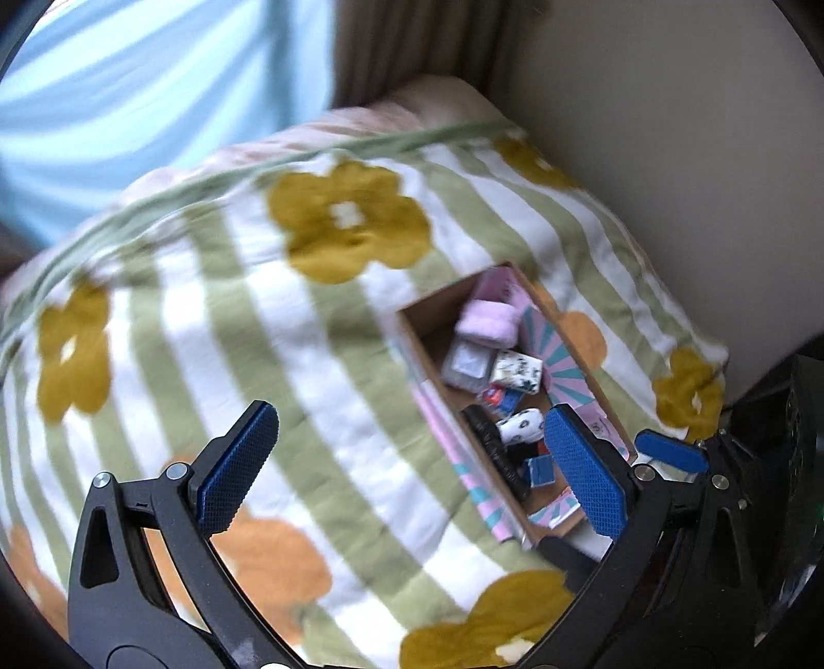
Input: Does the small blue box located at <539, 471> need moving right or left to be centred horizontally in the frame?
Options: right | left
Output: left
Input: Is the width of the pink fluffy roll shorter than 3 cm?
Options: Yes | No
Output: No
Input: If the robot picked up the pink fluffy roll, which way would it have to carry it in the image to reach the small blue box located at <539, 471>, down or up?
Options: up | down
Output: down
